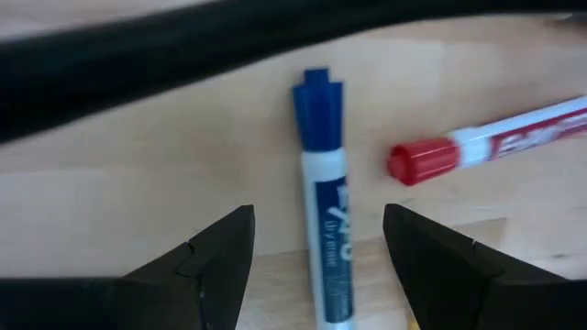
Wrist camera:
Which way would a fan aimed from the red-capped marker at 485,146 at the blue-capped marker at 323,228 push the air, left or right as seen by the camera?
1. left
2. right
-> 1
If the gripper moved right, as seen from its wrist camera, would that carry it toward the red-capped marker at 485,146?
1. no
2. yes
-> 2
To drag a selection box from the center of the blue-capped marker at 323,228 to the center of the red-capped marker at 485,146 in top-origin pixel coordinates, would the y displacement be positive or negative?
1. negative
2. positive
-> 1
